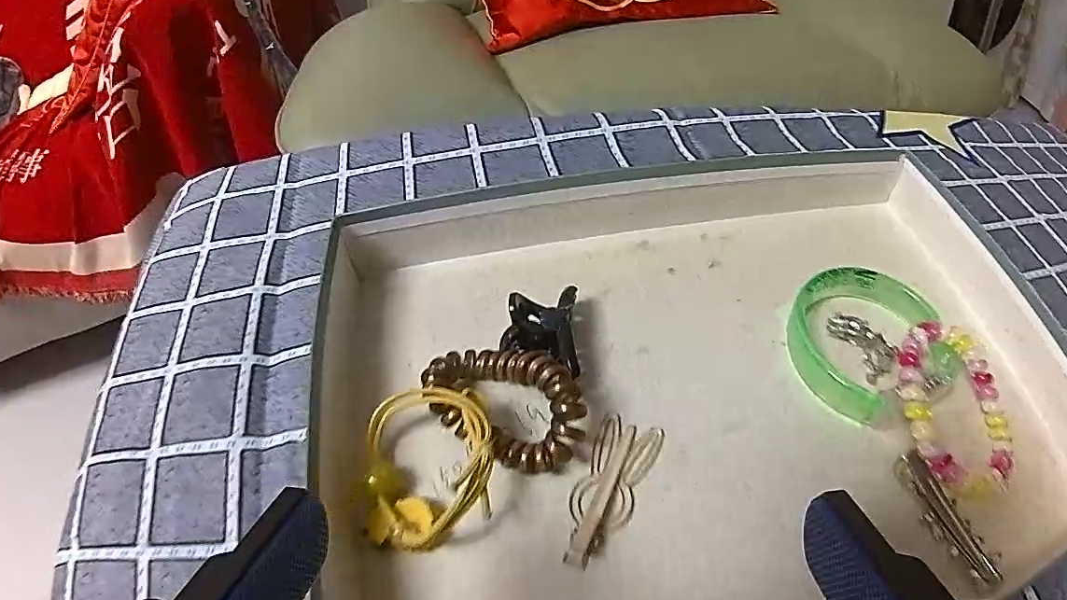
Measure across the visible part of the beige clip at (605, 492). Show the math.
Physical span ≈ 1.9 cm
Edge pixels: (581, 481), (634, 506)
Span in pixels = √((634 − 581)² + (506 − 481)²) = 59 px
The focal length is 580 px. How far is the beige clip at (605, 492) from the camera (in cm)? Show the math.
Depth = focal length × physical span ÷ span in pixels = 580 × 1.9 ÷ 59 = 18.7 cm
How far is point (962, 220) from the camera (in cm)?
22.9
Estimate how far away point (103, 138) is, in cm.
53.0
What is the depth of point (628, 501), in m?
0.175
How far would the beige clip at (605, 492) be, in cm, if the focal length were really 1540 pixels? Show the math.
Depth = focal length × physical span ÷ span in pixels = 1540 × 1.9 ÷ 59 = 49.6 cm
